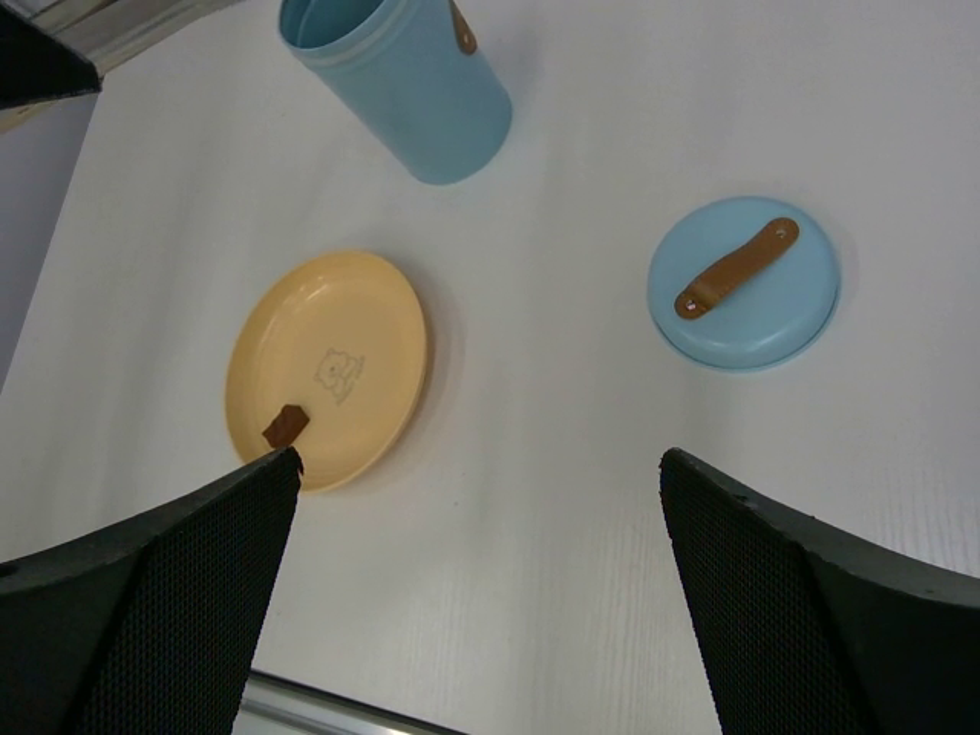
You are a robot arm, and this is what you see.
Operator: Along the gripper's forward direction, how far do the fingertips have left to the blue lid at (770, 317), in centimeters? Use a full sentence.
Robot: The remaining forward travel before the fingers are even with the blue lid at (770, 317) is 15.9 centimeters.
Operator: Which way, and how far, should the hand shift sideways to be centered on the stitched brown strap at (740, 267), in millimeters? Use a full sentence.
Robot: Seen from the wrist camera, the stitched brown strap at (740, 267) is offset from the fingertips by 146 millimeters right.
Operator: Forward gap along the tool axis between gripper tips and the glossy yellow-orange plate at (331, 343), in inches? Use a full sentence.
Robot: Only counting the approach direction, the glossy yellow-orange plate at (331, 343) is forward of the fingertip plane by 10.2 inches.
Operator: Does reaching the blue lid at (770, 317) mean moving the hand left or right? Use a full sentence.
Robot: To line up with the blue lid at (770, 317), the gripper must shift right.
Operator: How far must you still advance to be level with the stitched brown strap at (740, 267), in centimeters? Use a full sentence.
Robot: To be level with the stitched brown strap at (740, 267), the gripper must still advance 18.3 centimeters.
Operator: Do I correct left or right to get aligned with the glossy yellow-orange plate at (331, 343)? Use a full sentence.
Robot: From the hand's current position, the glossy yellow-orange plate at (331, 343) is to the left.
